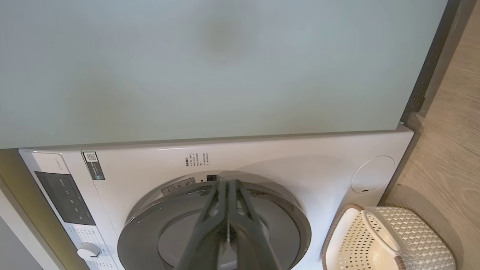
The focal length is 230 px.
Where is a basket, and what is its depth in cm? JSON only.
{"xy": [419, 264], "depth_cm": 39.1}
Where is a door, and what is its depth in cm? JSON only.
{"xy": [144, 241], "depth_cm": 50.3}
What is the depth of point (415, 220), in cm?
48.6
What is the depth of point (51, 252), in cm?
52.3
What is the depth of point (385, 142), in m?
0.48
